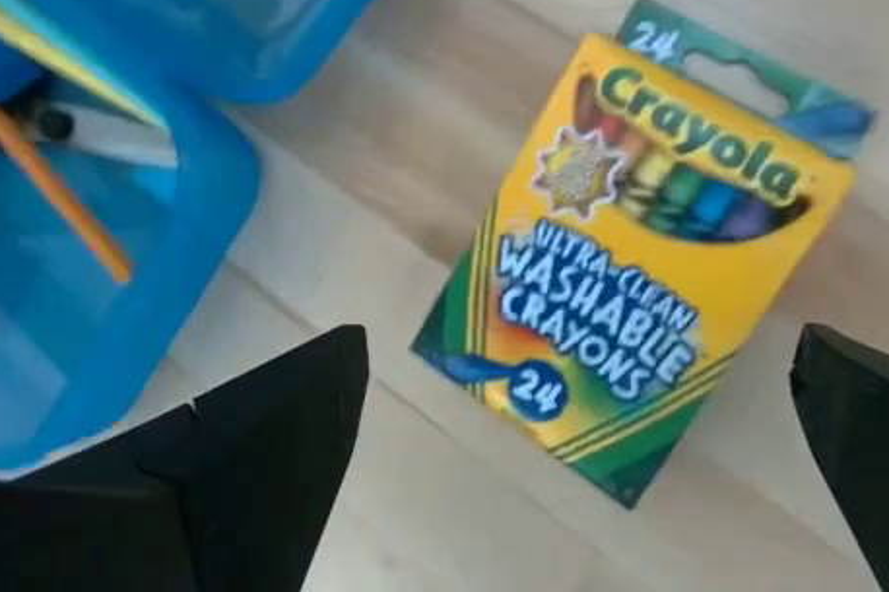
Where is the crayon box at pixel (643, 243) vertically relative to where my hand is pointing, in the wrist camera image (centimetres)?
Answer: up 0.3 cm
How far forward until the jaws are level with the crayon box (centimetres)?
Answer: about 4.5 cm
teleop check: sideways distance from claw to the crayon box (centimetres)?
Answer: right 1.8 cm
